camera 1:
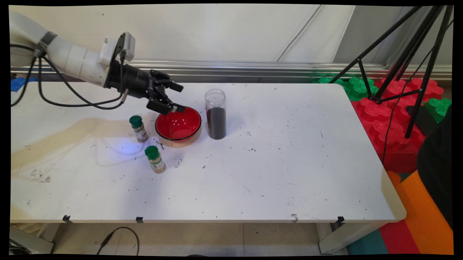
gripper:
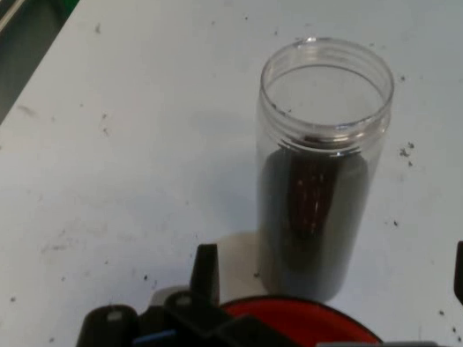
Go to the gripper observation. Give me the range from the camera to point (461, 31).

21.7 inches

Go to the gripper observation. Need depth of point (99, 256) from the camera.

16.0 inches

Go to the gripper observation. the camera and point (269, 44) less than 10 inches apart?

no

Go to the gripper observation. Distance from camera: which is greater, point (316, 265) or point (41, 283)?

point (41, 283)

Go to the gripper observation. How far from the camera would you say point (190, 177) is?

17.7 inches

